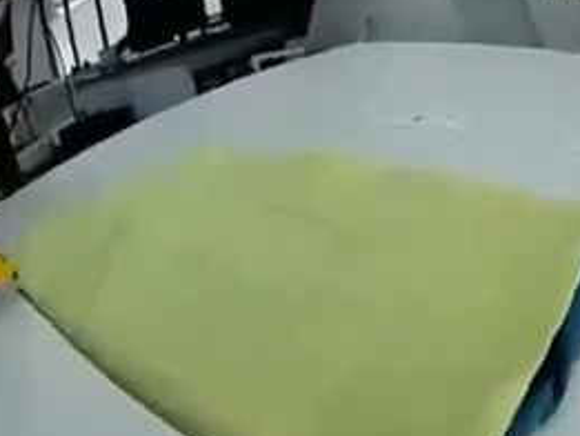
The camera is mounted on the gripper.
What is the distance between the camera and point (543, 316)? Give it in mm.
Roughly 157 millimetres.
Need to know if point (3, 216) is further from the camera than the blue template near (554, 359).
yep
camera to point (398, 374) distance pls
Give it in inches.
That's 5.9 inches.
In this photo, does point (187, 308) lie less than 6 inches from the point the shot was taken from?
nope
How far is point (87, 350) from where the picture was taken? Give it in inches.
Roughly 8.6 inches from the viewpoint.
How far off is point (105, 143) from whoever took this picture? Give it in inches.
26.3 inches from the camera.
